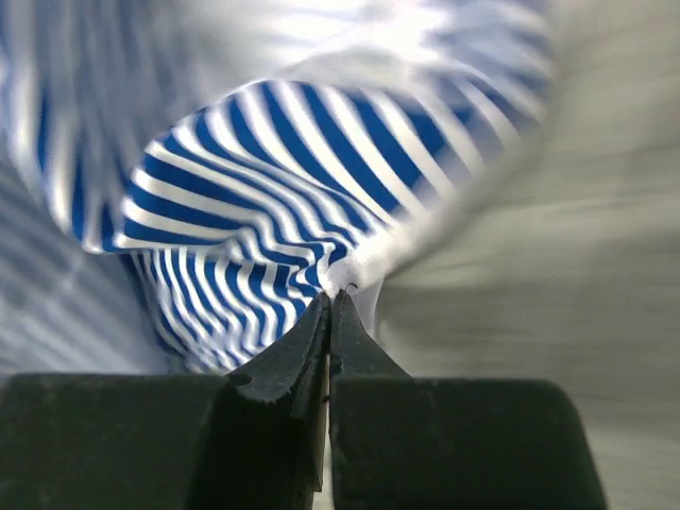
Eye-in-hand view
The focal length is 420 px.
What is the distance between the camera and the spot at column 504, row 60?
0.117 meters.
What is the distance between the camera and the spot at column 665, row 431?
0.121 meters.
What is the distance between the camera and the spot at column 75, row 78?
0.188 meters.
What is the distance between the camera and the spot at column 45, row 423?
0.032 meters.
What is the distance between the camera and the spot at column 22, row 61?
0.189 meters.
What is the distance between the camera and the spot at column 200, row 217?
0.166 meters.
